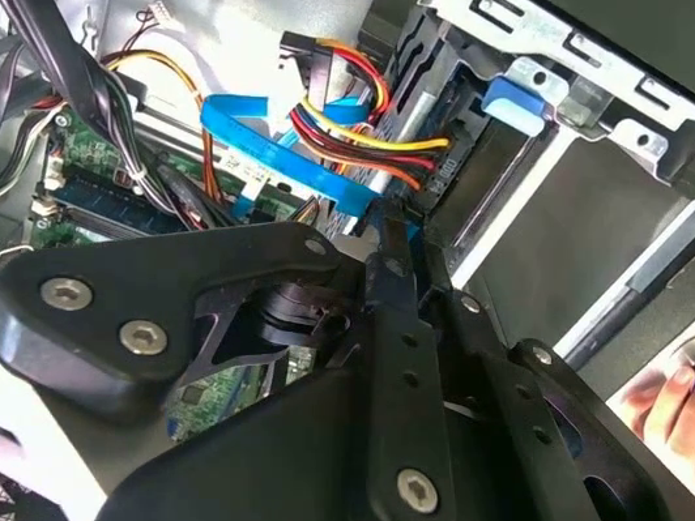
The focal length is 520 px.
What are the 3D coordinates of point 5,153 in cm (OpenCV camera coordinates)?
(-20.0, -6.3, 30.8)

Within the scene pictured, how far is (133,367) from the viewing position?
6.6cm

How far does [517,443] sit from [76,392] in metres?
0.06

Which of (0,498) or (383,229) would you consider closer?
(383,229)

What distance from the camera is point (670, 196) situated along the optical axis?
0.16m

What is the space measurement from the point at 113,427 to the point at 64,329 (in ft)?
0.05

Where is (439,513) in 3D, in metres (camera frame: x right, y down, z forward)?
(0.011, 0.030, 0.061)

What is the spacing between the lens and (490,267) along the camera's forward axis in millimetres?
284

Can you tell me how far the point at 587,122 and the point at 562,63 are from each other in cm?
3.1

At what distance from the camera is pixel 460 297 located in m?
0.13

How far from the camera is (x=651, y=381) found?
0.40 metres

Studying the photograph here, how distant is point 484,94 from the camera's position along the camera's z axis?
0.459 feet

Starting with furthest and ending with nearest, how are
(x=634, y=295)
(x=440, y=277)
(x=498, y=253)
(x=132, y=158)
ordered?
(x=498, y=253) > (x=132, y=158) > (x=634, y=295) > (x=440, y=277)

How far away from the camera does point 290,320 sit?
4.30 inches

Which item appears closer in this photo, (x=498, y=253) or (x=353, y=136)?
(x=353, y=136)

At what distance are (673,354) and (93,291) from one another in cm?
43.3

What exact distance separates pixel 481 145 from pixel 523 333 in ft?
0.37

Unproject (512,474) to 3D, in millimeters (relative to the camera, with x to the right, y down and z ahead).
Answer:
(25, 32, 76)

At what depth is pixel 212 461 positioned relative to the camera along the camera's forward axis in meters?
0.06

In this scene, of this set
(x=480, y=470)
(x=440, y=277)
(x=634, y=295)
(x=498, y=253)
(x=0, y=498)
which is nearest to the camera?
(x=480, y=470)

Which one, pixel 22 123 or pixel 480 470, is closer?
pixel 480 470

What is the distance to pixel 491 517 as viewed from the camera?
0.07 meters

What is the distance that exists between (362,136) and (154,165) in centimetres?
13.0
